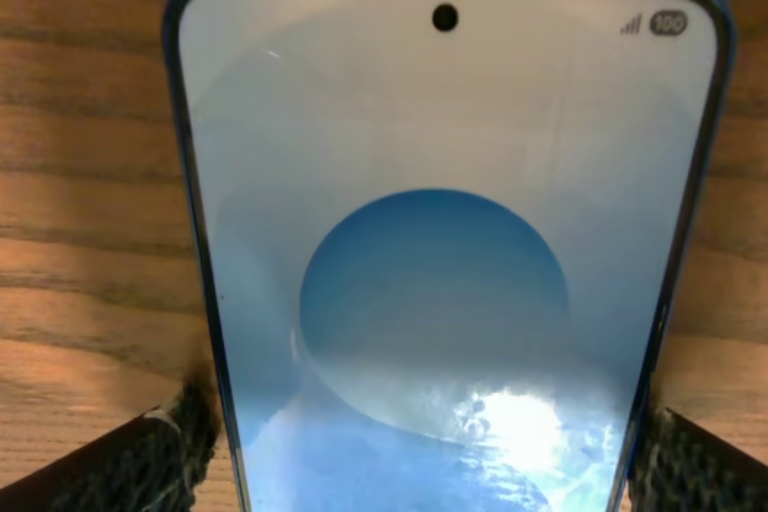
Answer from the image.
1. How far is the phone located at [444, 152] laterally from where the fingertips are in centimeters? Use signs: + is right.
+0.4
